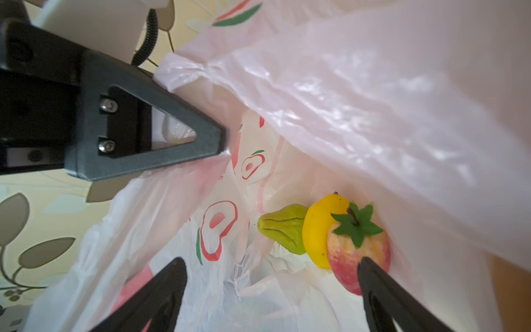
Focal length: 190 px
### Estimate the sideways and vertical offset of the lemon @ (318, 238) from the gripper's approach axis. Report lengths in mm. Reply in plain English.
Go 47 mm right and 52 mm down.

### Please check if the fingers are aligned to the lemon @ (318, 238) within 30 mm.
No

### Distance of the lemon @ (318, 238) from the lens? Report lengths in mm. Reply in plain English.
Close to 175 mm.

